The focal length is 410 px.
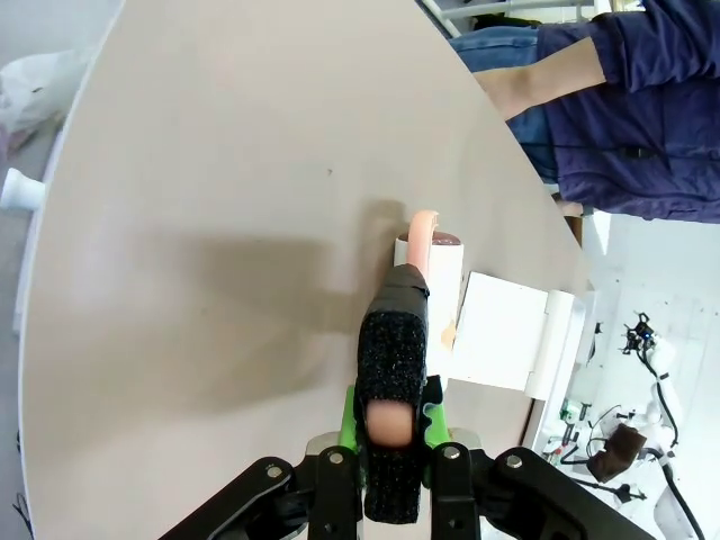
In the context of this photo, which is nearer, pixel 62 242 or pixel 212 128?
pixel 62 242

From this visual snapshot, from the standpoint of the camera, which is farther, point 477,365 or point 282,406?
point 477,365

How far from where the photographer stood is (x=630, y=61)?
1.287 feet

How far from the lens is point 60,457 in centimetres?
11.7

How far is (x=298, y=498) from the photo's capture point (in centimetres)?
9.0

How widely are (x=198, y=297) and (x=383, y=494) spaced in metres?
0.115

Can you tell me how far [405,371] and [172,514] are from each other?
14.7cm

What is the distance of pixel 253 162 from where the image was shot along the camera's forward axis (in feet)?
0.622

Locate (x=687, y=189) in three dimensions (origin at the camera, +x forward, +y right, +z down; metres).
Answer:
(0.492, 0.549, -0.146)

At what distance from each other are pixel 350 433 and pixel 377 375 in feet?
0.070

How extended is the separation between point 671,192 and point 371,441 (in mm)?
690

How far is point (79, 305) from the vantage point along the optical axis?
0.125 metres

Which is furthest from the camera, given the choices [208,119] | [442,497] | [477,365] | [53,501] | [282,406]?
[477,365]

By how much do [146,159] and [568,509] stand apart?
176 mm

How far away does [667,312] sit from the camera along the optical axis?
301.2 centimetres

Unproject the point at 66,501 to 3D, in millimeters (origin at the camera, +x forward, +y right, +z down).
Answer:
(117, -114, 89)

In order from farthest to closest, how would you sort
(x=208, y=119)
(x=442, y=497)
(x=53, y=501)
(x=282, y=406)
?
(x=282, y=406) > (x=208, y=119) > (x=53, y=501) > (x=442, y=497)

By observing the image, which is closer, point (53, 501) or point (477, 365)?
point (53, 501)

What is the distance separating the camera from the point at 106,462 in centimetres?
13.5

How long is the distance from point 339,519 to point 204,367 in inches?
4.77

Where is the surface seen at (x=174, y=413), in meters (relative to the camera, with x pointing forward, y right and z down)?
(0.167, -0.080, 0.061)

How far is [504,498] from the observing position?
88 mm

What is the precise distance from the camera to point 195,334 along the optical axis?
0.174 m
